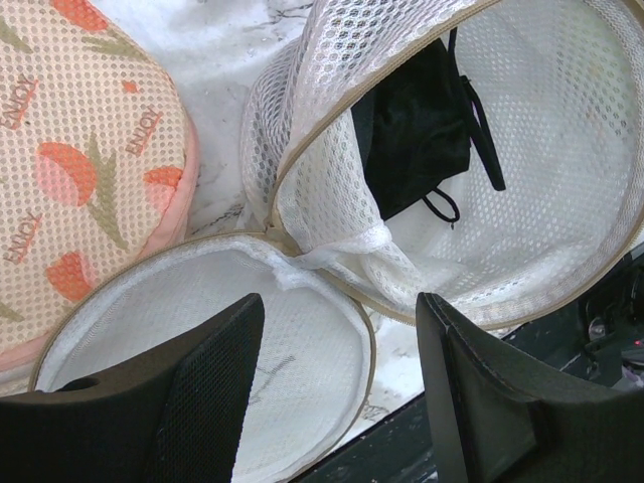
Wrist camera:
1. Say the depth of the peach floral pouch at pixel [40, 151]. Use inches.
Roughly 7.5in
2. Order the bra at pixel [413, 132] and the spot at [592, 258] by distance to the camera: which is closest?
The spot at [592, 258]
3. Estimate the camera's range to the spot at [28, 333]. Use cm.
Roughly 18.1cm
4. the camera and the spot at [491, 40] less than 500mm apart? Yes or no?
Yes
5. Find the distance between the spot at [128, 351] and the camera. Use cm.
Roughly 19.8cm
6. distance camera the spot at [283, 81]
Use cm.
Roughly 21.4cm
